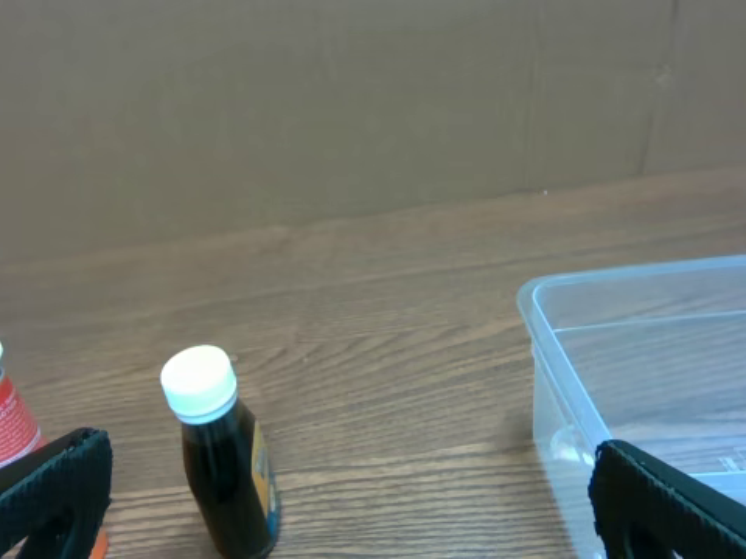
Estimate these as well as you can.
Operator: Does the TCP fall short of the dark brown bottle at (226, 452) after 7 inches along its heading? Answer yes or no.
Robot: no
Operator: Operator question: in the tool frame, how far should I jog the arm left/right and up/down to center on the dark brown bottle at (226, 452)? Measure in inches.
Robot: 2.1 inches left, 3.6 inches down
